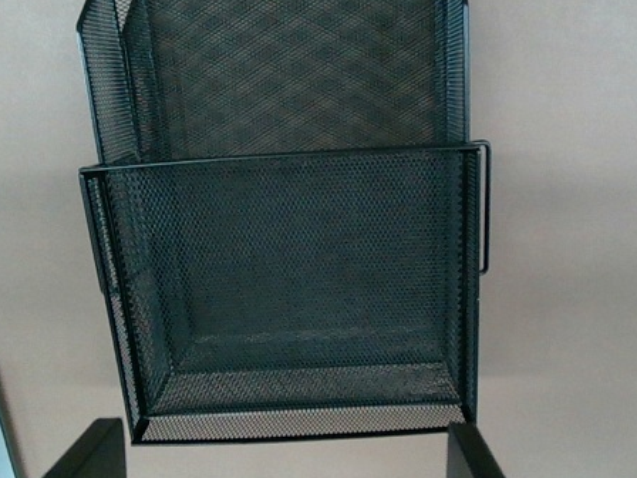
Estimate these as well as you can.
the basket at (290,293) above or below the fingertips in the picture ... Above.
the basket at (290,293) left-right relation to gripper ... Left.
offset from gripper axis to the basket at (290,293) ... Left 20 mm and down 35 mm.
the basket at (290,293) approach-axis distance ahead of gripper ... 350 mm.
